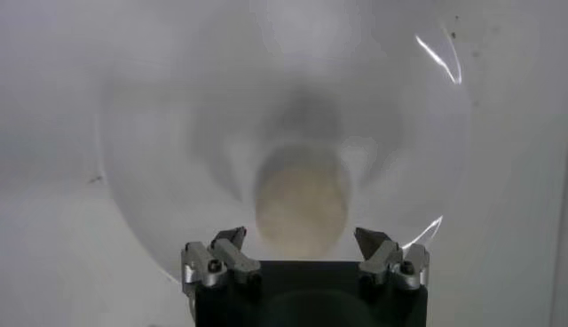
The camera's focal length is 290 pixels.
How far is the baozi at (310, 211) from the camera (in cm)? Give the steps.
Physical span ≈ 8.2 cm
Edges: (256, 211), (346, 211)
Span in the image = 346 - 256 = 90 px
Distance = focal length · physical span / span in the image = 290 · 8.2 / 90 = 26.4 cm
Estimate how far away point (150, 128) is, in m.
0.234
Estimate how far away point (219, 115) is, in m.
0.241
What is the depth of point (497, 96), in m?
0.289
